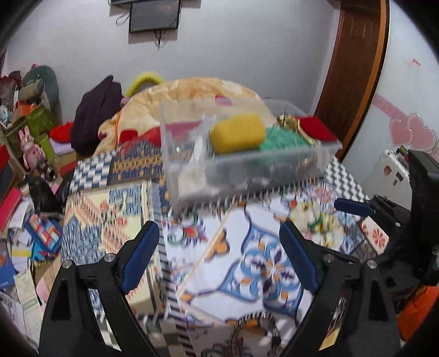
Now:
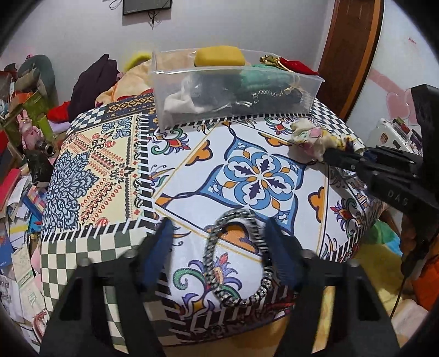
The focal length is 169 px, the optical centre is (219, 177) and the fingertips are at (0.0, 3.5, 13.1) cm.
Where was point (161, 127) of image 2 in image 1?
[174, 207]
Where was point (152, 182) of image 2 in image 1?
[174, 279]
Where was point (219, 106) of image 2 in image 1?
[235, 186]
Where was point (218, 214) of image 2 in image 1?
[236, 309]
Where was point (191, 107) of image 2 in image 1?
[206, 191]
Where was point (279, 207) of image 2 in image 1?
[287, 297]
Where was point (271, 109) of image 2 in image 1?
[286, 180]
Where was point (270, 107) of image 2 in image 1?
[286, 179]
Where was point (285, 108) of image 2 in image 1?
[300, 176]
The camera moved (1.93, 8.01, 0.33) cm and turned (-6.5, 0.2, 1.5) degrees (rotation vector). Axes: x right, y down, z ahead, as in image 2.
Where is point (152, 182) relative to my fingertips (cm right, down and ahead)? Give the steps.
Same point in image 1: (174, 279)
Lens distortion: too large to triangulate
Depth by eye ≈ 14.9 cm
Right of the camera ≈ -6.3 cm
Down from the camera ≈ 0.5 cm
From the fingertips = (right, down, depth) − fingertips = (-6.3, 0.5, 14.9) − (0.0, 3.5, 13.1) = (-6.3, -3.0, 1.8) cm
Between the fingers? no
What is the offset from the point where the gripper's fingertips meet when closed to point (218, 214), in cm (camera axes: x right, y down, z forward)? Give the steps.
Same point in image 1: (236, 309)
Lens distortion: too large to triangulate
Depth by eye ≈ 13.4 cm
Right of the camera = (x − centre x) × depth / focal length = (218 − 219) × 13.4 / 169 = -0.1 cm
Down from the camera = (y − centre y) × depth / focal length = (214 − 177) × 13.4 / 169 = 2.9 cm
From the fingertips = (right, down, depth) − fingertips = (-0.1, 2.9, 13.4) − (0.0, 3.5, 13.1) = (-0.1, -0.6, 0.3) cm
Between the fingers? yes
